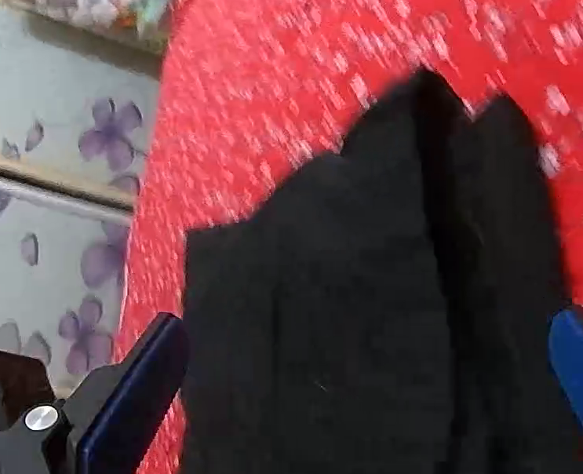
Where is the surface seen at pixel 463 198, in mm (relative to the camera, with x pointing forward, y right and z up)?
(172, 63, 14)

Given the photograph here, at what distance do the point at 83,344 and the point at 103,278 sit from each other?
0.903 feet

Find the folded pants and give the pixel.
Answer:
[371, 362]

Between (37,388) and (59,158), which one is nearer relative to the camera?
(37,388)

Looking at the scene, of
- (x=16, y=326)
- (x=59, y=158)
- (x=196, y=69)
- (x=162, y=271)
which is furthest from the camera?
(x=59, y=158)

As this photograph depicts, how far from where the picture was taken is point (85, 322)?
5.624 ft

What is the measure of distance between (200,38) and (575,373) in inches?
32.78

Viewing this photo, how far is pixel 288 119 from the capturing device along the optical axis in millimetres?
377

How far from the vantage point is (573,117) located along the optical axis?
14.6cm

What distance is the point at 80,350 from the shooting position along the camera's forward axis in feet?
5.463

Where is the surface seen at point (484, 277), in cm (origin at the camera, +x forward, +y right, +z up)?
(15.8, 6.6, -1.5)

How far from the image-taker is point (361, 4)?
30.9 cm

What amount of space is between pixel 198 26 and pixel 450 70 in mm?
762

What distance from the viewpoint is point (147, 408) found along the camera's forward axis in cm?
9.4

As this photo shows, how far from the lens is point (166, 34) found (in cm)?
182.6

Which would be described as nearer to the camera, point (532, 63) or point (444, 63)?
point (532, 63)

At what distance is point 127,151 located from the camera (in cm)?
202.3

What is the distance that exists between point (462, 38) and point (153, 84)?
7.242ft
